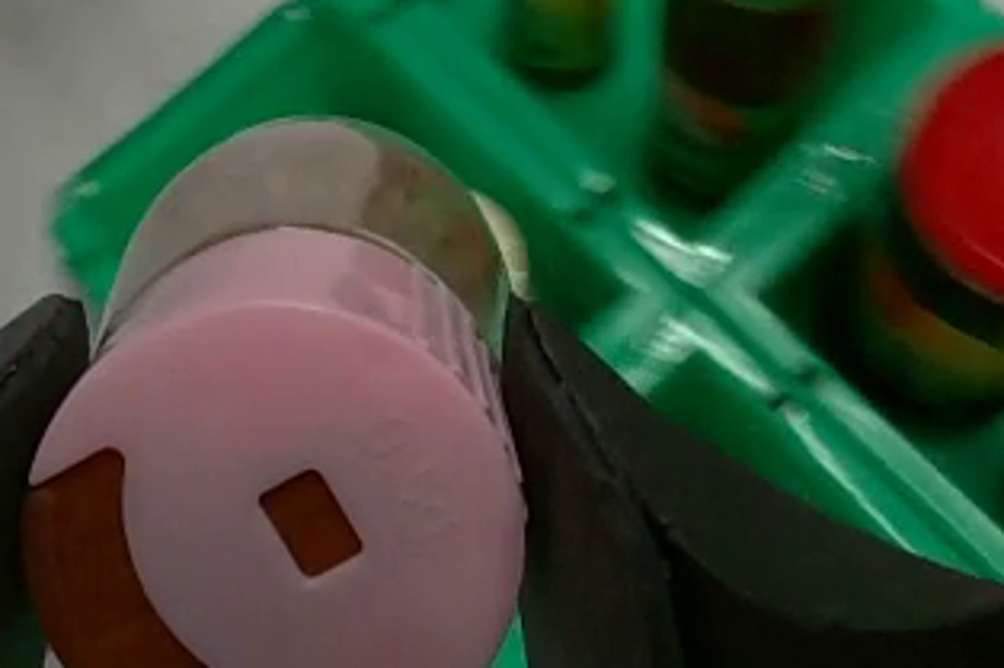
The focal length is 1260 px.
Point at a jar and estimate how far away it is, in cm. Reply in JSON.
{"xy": [273, 522], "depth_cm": 10.8}
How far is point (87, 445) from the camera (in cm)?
10.8
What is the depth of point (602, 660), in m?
0.094
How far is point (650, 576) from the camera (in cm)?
7.9
